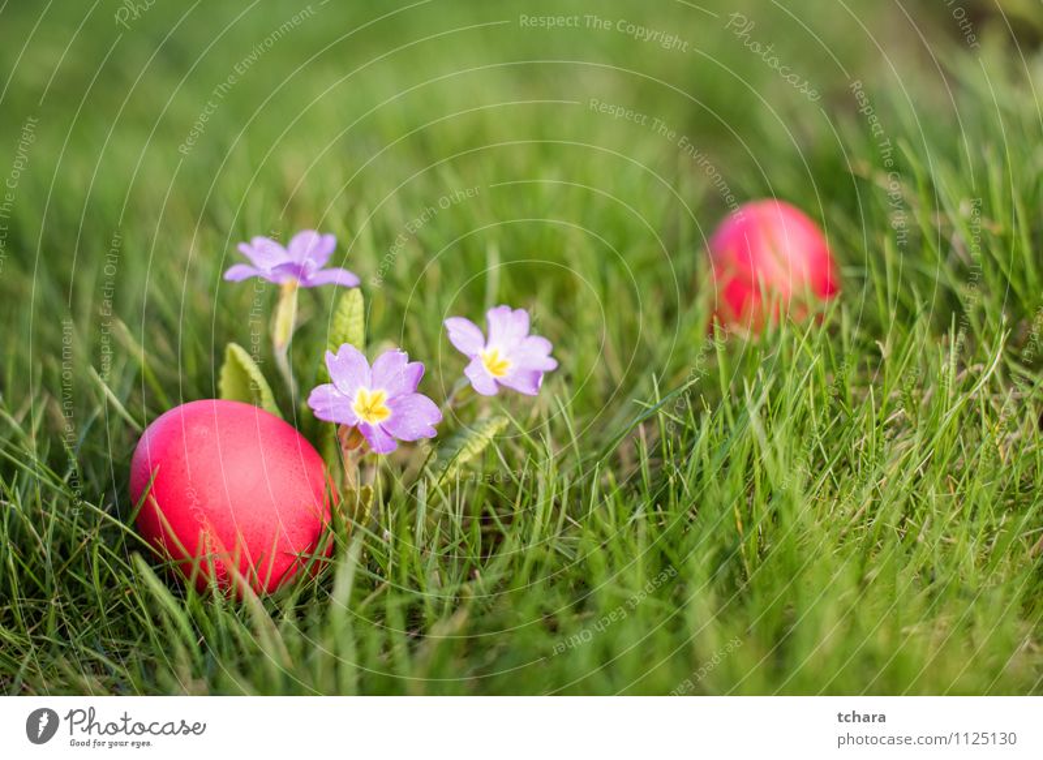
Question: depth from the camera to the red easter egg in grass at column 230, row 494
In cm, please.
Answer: roughly 30.5 centimeters

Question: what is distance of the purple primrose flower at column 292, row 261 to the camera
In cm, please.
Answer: roughly 33.2 centimeters

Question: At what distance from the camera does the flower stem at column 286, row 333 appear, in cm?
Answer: roughly 34.1 centimeters

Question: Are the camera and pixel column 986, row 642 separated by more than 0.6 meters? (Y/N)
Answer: N

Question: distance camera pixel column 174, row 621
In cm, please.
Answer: roughly 31.9 centimeters

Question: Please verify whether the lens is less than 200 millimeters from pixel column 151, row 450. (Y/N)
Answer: N

